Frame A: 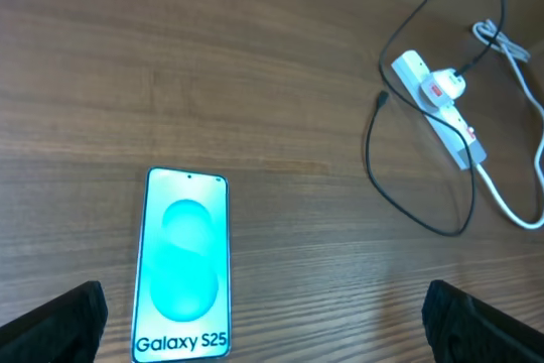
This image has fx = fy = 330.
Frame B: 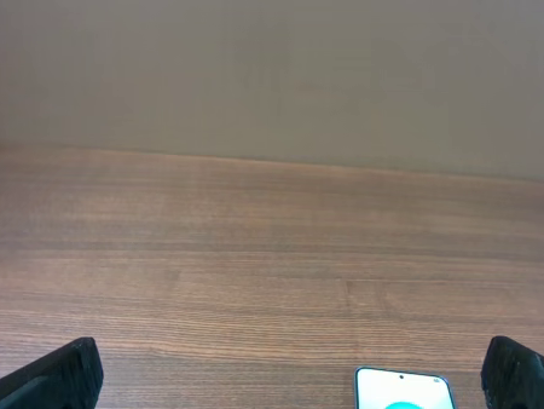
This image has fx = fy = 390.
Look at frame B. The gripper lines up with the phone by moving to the right.
